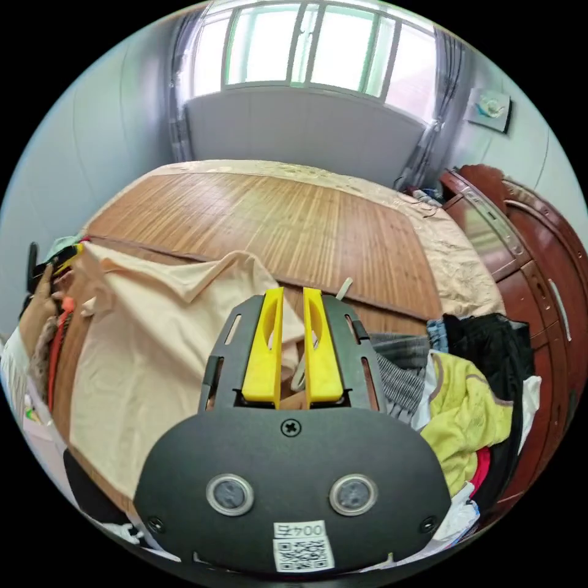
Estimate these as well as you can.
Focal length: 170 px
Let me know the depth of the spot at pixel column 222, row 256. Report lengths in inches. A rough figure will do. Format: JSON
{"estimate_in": 17}
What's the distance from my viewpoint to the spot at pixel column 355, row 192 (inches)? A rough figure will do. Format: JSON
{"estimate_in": 31}
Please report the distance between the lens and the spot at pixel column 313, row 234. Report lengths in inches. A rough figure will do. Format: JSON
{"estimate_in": 20}
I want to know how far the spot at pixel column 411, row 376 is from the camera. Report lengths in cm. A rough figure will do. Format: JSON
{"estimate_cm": 23}
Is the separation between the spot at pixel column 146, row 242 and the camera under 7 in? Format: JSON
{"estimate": false}
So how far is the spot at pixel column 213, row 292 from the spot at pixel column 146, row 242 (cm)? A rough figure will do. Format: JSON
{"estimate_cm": 37}
